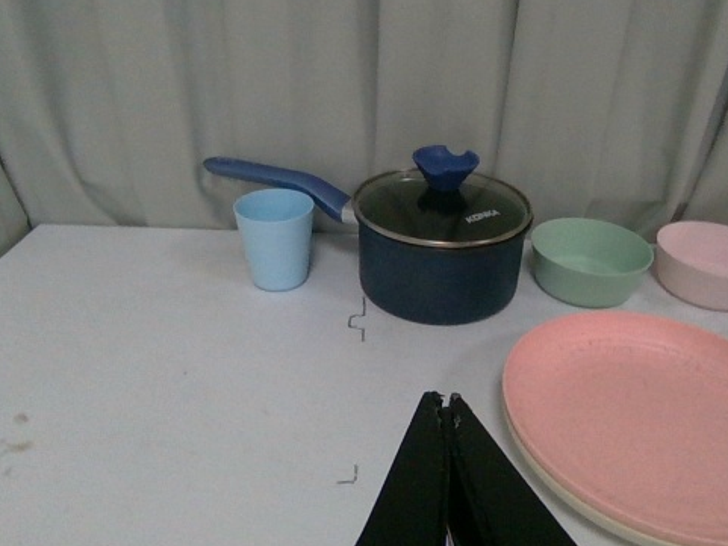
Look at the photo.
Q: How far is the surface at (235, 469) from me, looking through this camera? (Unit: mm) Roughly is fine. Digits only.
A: 414
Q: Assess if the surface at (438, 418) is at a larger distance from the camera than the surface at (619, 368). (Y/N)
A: N.
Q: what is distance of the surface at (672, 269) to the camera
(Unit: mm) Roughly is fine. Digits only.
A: 592
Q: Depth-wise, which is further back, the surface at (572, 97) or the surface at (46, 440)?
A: surface at (572, 97)
